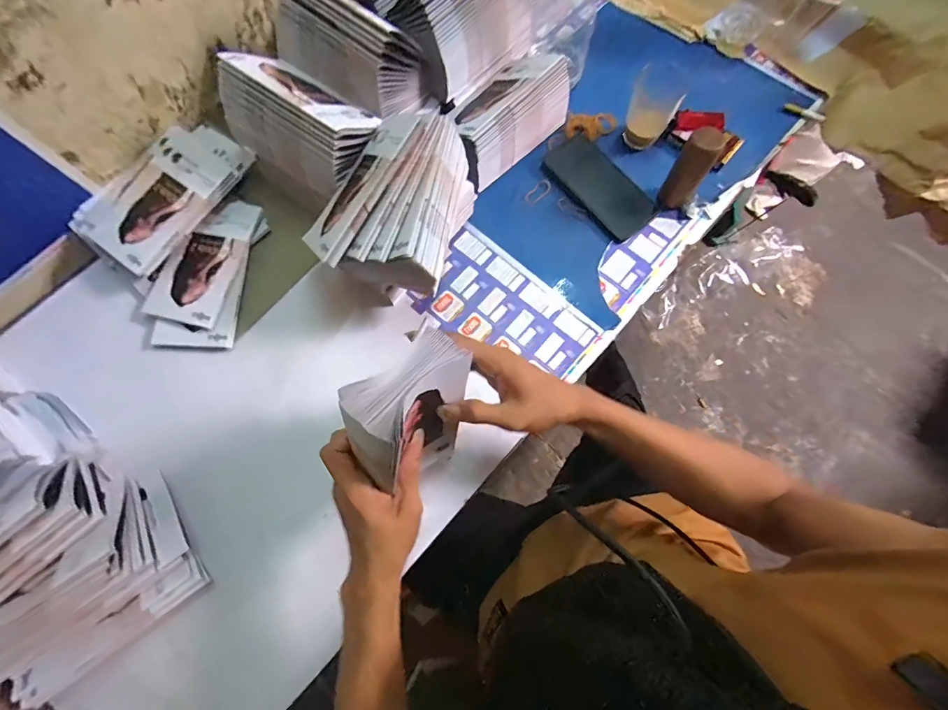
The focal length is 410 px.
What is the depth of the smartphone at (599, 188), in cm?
58.0
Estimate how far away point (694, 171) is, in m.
0.51
